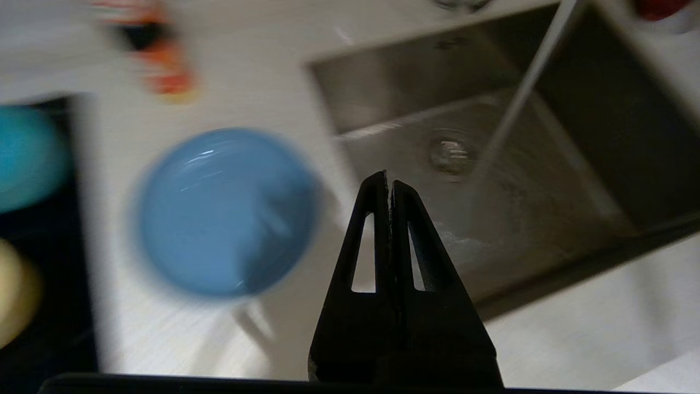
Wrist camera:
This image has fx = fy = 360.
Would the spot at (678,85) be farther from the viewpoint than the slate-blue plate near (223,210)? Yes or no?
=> yes
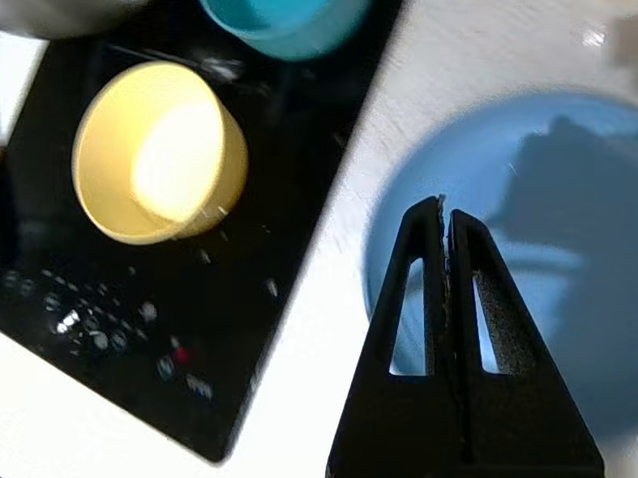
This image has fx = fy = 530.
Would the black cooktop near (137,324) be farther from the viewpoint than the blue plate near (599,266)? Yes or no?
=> yes
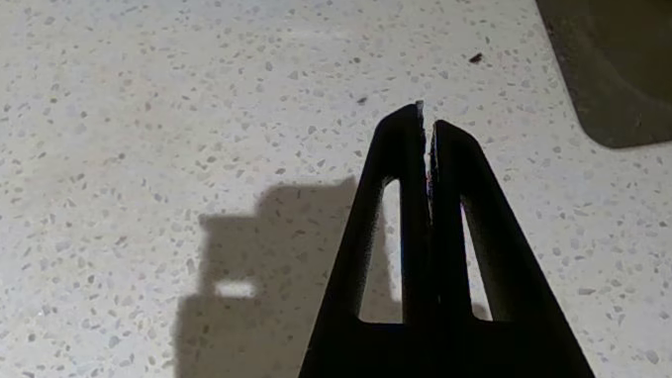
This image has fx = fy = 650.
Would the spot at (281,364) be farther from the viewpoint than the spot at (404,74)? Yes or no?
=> no
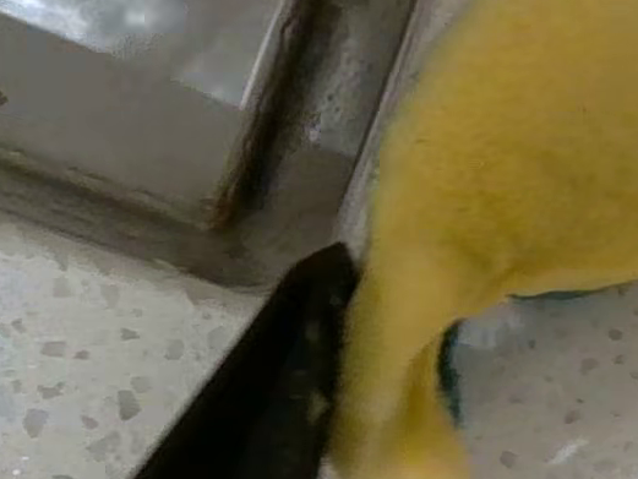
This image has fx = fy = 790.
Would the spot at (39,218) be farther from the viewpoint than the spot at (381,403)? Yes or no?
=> yes
